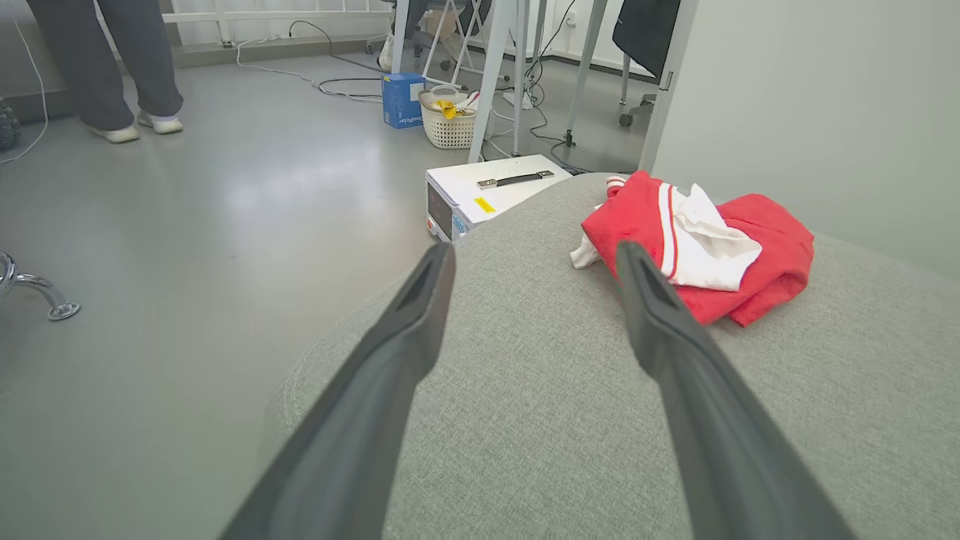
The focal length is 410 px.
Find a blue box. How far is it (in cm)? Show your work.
Pixel: (404, 85)
Opposite edges: (403, 73), (403, 128)
Span in pixels = 128 - 73 = 55 px
Real span ~ 18.7 cm
Depth = focal length * real span / span in pixels = 410 * 18.7 / 55 = 139.4 cm
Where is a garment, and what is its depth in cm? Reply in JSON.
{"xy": [134, 16], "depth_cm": 105.2}
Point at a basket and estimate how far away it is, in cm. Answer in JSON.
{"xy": [448, 132], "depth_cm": 130.3}
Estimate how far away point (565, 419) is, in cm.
22.1
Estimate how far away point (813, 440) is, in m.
0.214
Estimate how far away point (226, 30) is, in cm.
190.4
